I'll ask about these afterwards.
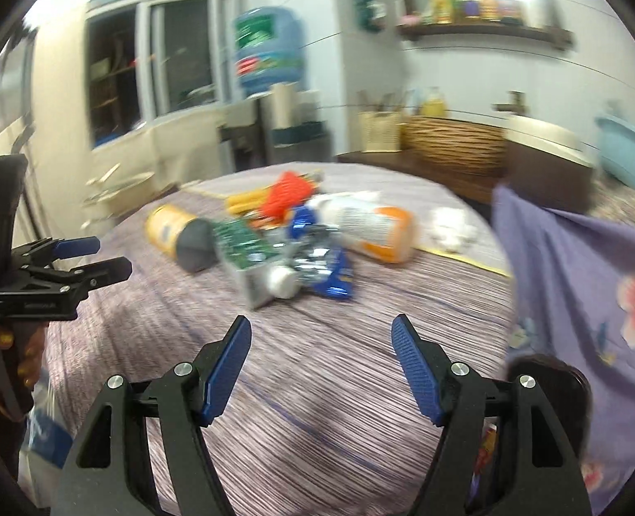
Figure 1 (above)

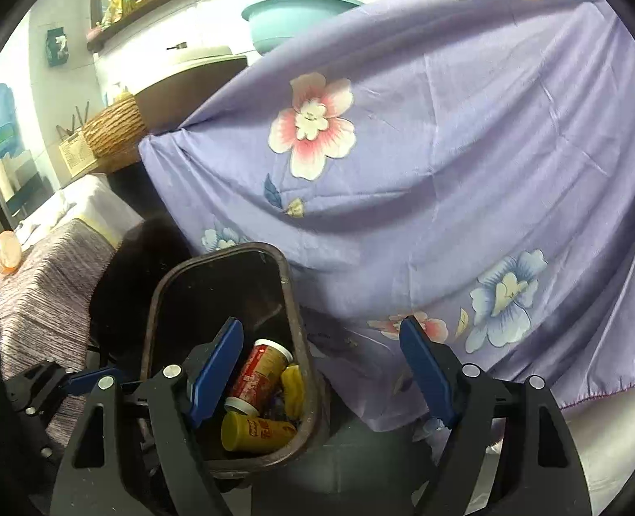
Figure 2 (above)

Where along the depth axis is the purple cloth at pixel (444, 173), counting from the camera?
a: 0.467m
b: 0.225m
b
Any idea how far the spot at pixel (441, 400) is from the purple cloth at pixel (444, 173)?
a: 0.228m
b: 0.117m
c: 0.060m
a
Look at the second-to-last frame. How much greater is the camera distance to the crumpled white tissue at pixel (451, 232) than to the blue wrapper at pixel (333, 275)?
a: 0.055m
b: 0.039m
a
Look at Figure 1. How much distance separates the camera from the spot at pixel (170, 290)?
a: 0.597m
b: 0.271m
b
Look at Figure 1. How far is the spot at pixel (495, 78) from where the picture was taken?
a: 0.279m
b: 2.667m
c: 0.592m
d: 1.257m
c
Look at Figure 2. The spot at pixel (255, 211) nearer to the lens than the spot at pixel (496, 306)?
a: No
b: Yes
a
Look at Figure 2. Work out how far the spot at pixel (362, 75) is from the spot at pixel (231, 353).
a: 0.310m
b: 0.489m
a
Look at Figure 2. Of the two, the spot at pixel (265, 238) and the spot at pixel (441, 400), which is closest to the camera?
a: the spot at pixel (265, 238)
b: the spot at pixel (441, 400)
b
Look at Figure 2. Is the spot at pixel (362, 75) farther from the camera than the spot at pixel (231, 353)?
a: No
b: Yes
b
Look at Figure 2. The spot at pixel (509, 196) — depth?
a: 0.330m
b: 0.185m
b
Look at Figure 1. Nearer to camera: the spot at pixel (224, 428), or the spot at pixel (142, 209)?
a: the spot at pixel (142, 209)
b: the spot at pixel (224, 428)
b
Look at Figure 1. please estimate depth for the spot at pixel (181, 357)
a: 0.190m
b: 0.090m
a
